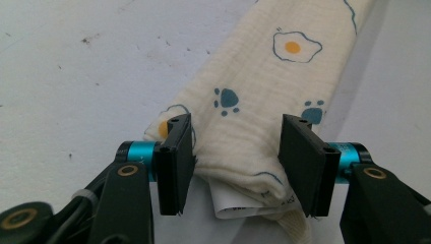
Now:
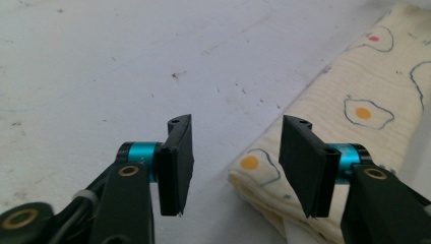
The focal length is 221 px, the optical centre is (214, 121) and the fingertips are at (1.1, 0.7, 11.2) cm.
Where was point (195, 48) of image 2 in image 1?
[109, 6]
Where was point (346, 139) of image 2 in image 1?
[275, 78]
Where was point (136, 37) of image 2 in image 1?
[36, 5]
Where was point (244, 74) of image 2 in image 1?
[167, 25]
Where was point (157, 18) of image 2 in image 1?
out of view
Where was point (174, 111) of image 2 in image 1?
[87, 79]
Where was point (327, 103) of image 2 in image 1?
[256, 39]
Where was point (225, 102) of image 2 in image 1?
[146, 58]
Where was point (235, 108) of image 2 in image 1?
[158, 62]
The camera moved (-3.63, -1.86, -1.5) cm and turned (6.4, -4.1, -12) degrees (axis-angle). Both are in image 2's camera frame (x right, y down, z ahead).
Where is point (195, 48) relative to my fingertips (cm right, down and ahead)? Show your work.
Same point in image 1: (109, 6)
Lens distortion: small
With the camera's turn undone = (109, 6) rotated by (-6.4, 4.1, 12) degrees = (154, 22)
Disparity in x = 154 - 195 = -41 px
Pixels from centre = 154 - 214 = -60 px
Depth = (focal length * move right - pixels from centre * move ahead) / disparity = (221 * (-3.63) - (-60) * (-1.5)) / (-41) = (-802.23 - 90) / (-41) = -892.23 / (-41) = 21.8 cm
Right of the camera = (x - centre x) * depth / focal length = (195 - 214) * 21.8 / 221 = -1.9 cm
Down from the camera = (y - centre y) * depth / focal length = (48 - 121) * 21.8 / 221 = -7.2 cm
From the fingertips = (right, down, depth) - fingertips = (-1.9, -7.2, 21.8) - (1.1, 0.7, 11.2) = (-3.0, -7.9, 10.6) cm
Between the fingers? no
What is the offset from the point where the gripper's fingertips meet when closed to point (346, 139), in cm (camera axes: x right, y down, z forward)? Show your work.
Same point in image 1: (275, 78)
Lens distortion: small
With the camera's turn undone = (275, 78) rotated by (-6.4, 4.1, 12) degrees = (297, 118)
Disparity in x = 297 - 346 = -49 px
Pixels from centre = 297 - 214 = 83 px
Depth = (focal length * move right - pixels from centre * move ahead) / disparity = (221 * (-3.63) - 83 * (-1.5)) / (-49) = (-802.23 - (-124.5)) / (-49) = -677.73 / (-49) = 13.8 cm
Right of the camera = (x - centre x) * depth / focal length = (346 - 214) * 13.8 / 221 = 8.2 cm
Down from the camera = (y - centre y) * depth / focal length = (139 - 121) * 13.8 / 221 = 1.1 cm
From the fingertips = (right, down, depth) - fingertips = (8.2, 1.1, 13.8) - (1.1, 0.7, 11.2) = (7.1, 0.4, 2.6) cm
Between the fingers? no
